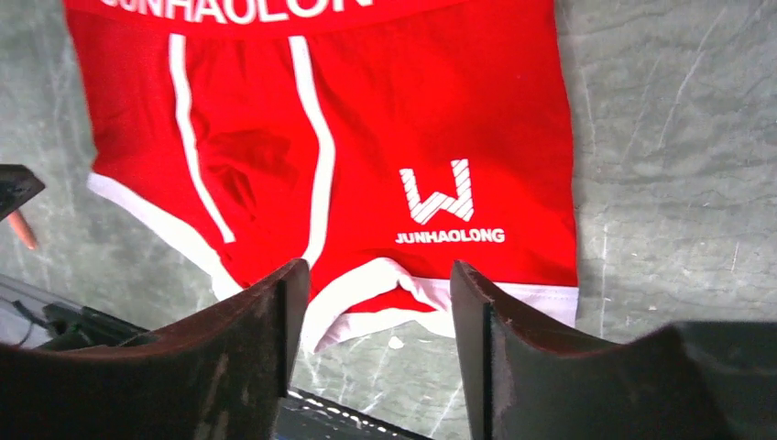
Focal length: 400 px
Question: In which direction and by how much should the end effector translate sideways to align with the underwear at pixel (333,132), in m? Return JSON. Use signs: + is right.
Answer: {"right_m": -0.029}

Question: how much further forward from the gripper tips to the underwear
Answer in m. Return JSON.
Answer: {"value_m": 0.092}

